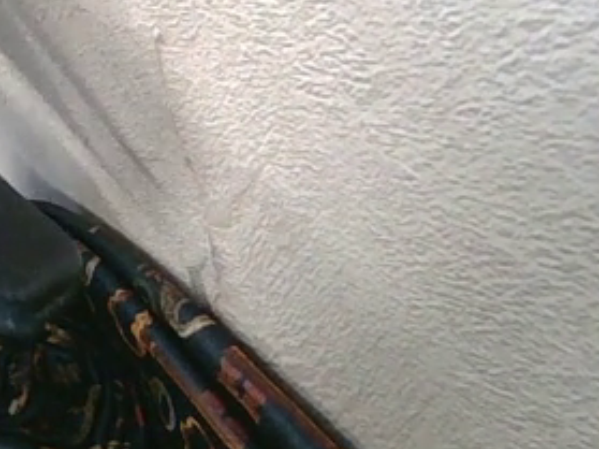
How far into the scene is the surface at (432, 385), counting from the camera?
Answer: roughly 9.4 cm
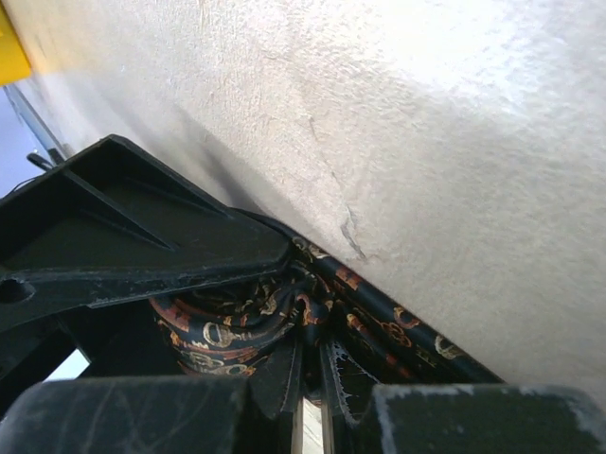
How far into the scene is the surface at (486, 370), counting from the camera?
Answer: roughly 9.7 cm
